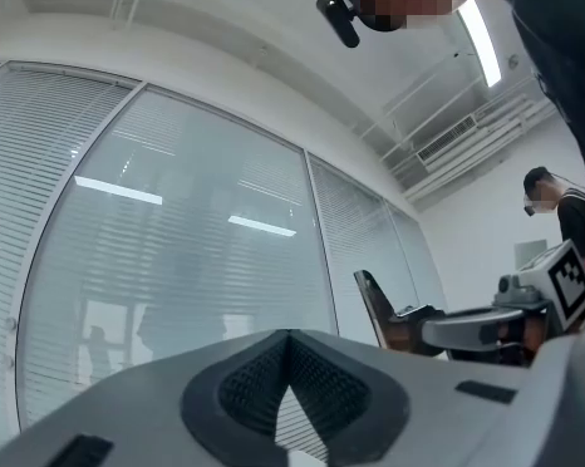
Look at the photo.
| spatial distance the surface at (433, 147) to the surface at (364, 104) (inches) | 50 |
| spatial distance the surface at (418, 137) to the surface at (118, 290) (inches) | 148 |
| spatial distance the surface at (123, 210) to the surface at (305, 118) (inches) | 72 |
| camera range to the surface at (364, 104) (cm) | 216 |
